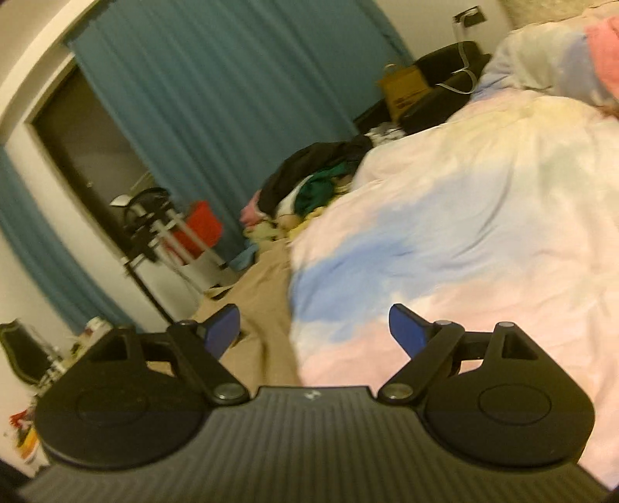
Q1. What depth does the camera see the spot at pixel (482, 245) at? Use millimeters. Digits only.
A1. 351

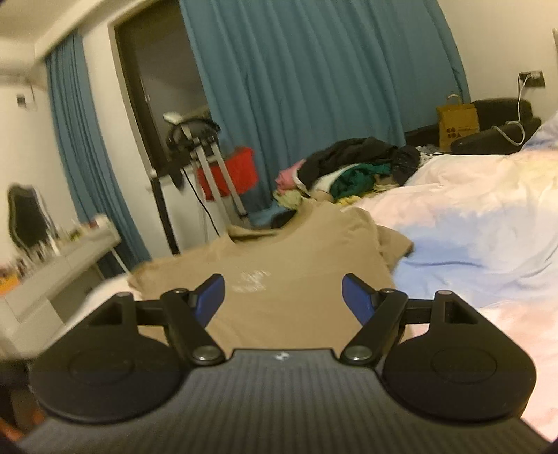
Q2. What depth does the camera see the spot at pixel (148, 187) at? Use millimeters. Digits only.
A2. 1718

